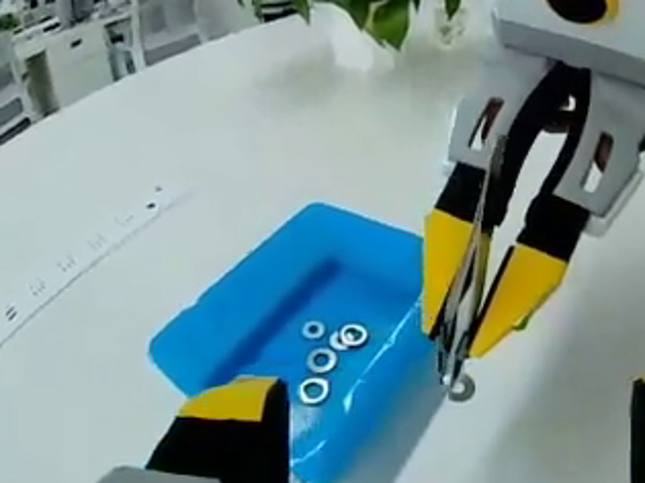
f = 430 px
depth from camera for the tweezers near column 463, row 281
Answer: 15.4 centimeters
50 centimeters — is the blue container near column 254, row 291 closer than that to the camera? Return a boolean.
Answer: true
How far off is the blue container near column 254, row 291 from the white table near column 613, row 312?
Answer: 25.4 centimeters
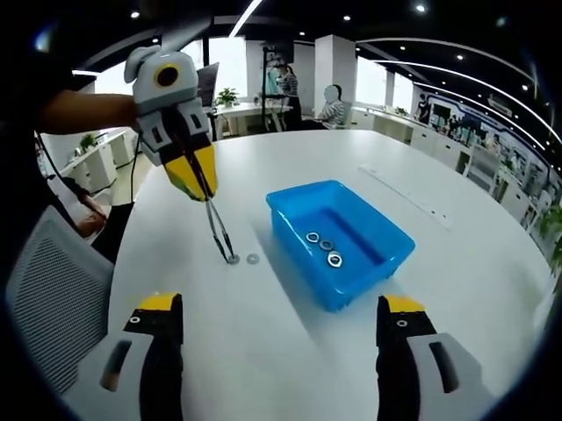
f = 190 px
depth from camera for the container near column 385, row 236
Answer: 21.0 centimeters
100 centimeters — is the point at column 226, row 112 closer than that to the camera? Return a boolean.
Answer: false
How far off is the container near column 385, row 236 from the point at column 336, row 182?
Answer: 11.7 centimeters
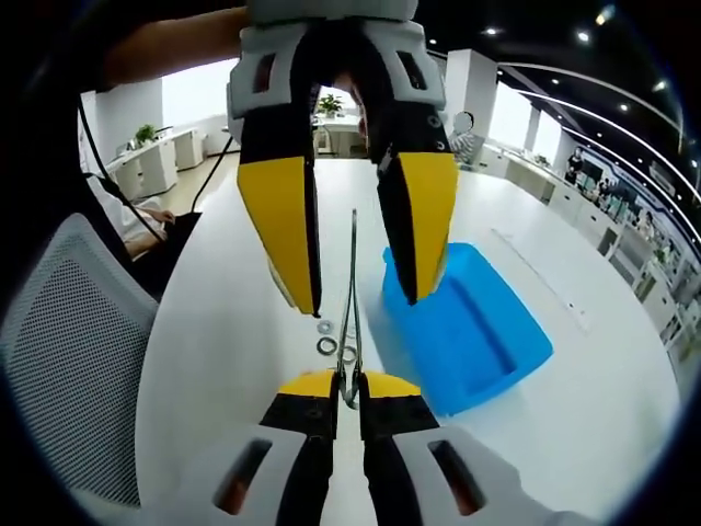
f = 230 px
depth from camera for the blue container near column 483, row 329
Answer: 22.1 centimeters
40 centimeters — is the point at column 299, row 370 closer than that to the camera? Return a boolean.
Answer: true
How far off is the point at column 158, row 338 from the blue container near column 483, row 329?
Answer: 35.2 centimeters
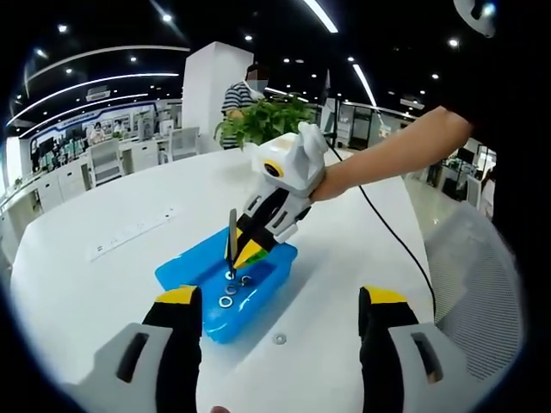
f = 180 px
depth from camera for the container near column 194, row 269
Answer: 23.8 centimeters
90 centimeters — is the point at column 329, row 86 closer than that to the camera? Return a boolean.
Answer: false
How far off is the point at column 207, row 128 from the container near column 194, row 269?
Answer: 308.9 centimeters
